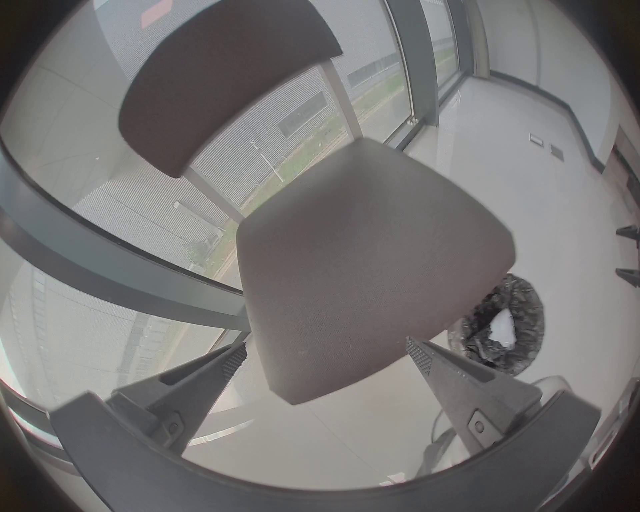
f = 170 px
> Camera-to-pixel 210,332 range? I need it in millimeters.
694 mm
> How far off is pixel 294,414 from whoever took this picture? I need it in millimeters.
511 mm
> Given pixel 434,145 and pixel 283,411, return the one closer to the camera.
Pixel 283,411
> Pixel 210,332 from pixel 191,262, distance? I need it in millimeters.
388 mm
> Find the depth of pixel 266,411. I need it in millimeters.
545 mm
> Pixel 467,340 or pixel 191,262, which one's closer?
Pixel 467,340
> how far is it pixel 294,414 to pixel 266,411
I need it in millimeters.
132 mm
